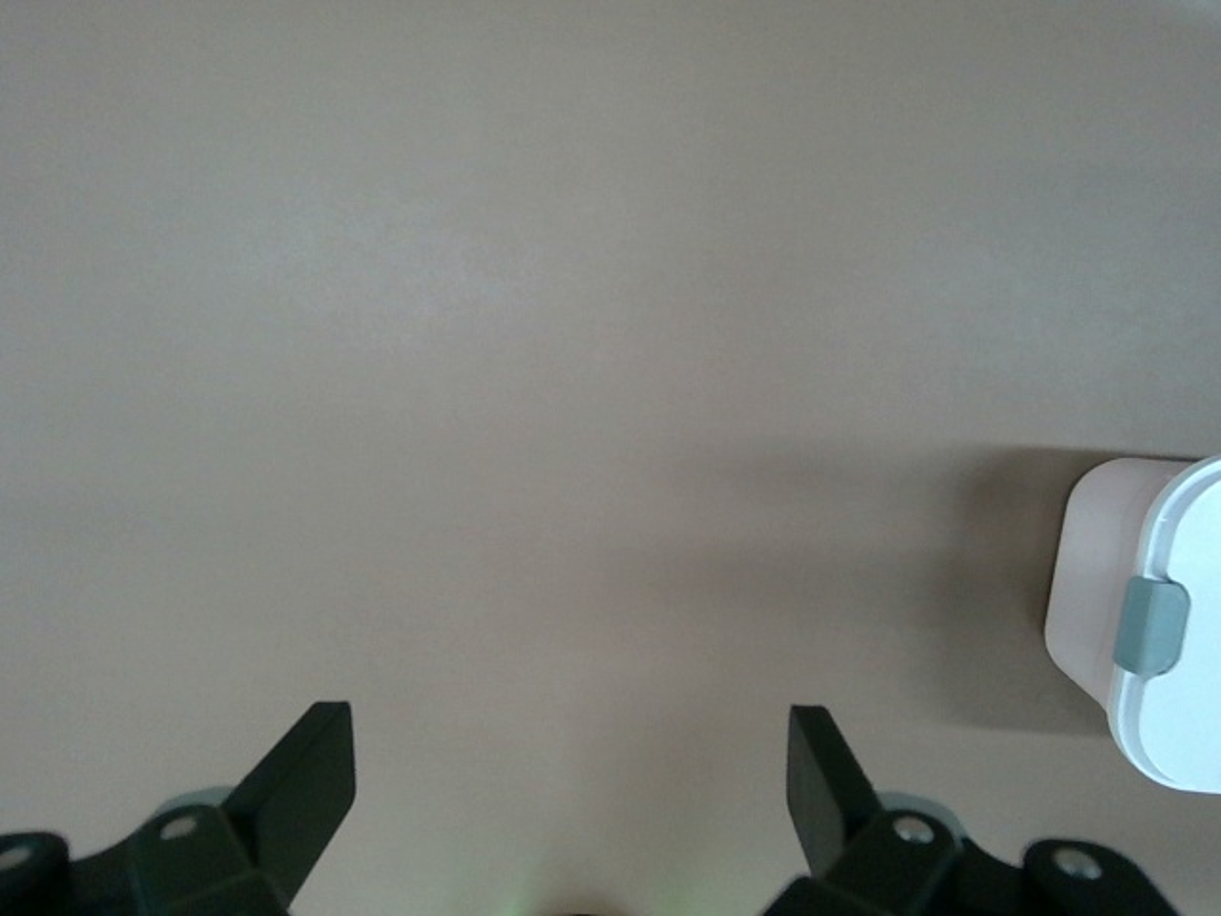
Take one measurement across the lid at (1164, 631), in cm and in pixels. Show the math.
True size ≈ 20.2 cm
Edges: (1164, 489), (1164, 783)
Size in the image = 783 − 489 = 294 px
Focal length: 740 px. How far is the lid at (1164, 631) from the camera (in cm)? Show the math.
Distance from the camera = focal length × true size ÷ size in the image = 740 × 20.2 ÷ 294 = 50.8 cm
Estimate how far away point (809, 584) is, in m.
0.635
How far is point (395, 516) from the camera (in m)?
0.628
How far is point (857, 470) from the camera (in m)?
0.621
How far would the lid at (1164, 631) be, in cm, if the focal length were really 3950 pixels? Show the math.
Distance from the camera = focal length × true size ÷ size in the image = 3950 × 20.2 ÷ 294 = 271.4 cm
